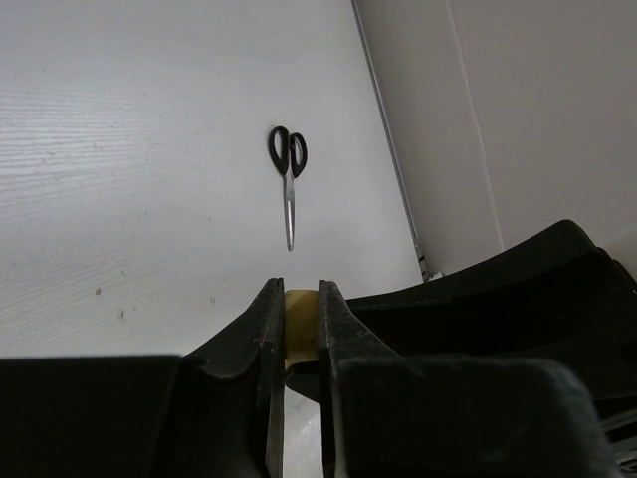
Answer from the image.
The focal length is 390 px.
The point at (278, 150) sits 0.495 meters from the camera.
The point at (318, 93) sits 0.583 meters from the camera.
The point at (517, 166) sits 0.685 meters from the camera.
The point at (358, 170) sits 0.642 meters from the camera.
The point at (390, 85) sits 0.775 meters from the camera.
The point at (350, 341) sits 0.086 meters from the camera.
